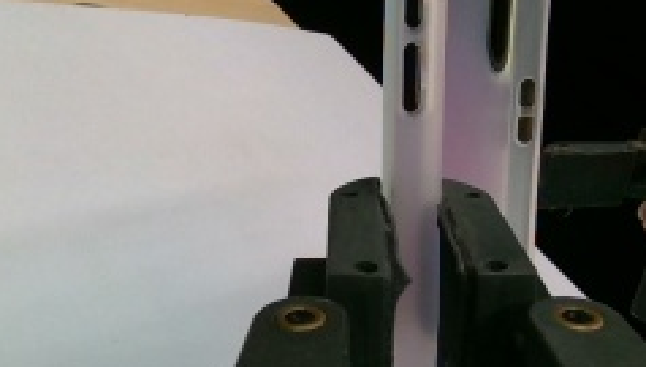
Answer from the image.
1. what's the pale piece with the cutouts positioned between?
its near edge is between the two gripper fingers.
2. Depth to the phone case @ (465,110), please. No need to be exact. Tell me briefly.
The camera depth at the phone case @ (465,110) is 0.14 m.
3. How far is the point at (530,286) from me, looking through this camera? No need to be exact. Use a full sentence.
The distance from the camera to the point at (530,286) comes out to 0.08 m.
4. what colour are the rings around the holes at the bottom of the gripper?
brass or gold
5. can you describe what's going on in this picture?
a black two-fingered gripper is around the edge of a pale, translucent phone case with slots cut in its sides. a big white surface fills the left side, with a bit of tan behind it at the top. the rest of the background is mostly black.
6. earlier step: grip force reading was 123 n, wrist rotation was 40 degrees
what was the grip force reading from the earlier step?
123 n
